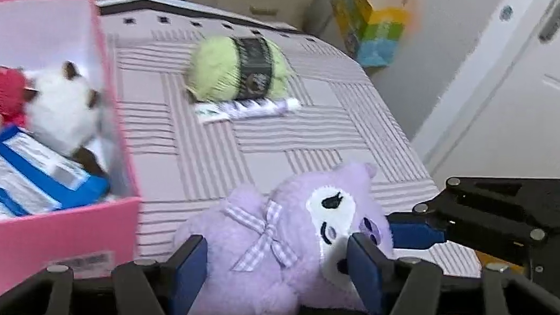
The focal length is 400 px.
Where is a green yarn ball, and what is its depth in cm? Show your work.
Pixel: (231, 69)
Edges: (186, 71), (289, 67)
Size in pixels = √((289 − 186)² + (71 − 67)²) = 103 px
Physical size ≈ 12.2 cm
Distance from the camera = focal length × physical size ÷ size in pixels = 400 × 12.2 ÷ 103 = 47.4 cm
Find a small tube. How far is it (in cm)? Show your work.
Pixel: (246, 109)
Edges: (195, 114), (300, 107)
Size in pixels = √((300 − 195)² + (114 − 107)²) = 105 px
Physical size ≈ 13.4 cm
Distance from the camera = focal length × physical size ÷ size in pixels = 400 × 13.4 ÷ 105 = 51.0 cm
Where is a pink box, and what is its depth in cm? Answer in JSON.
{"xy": [2, 243], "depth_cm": 19.7}
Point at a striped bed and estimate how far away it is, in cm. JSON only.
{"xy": [271, 152], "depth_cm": 46.1}
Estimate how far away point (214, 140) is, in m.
0.45
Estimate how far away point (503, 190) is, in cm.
18.7
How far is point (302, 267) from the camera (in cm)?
15.7
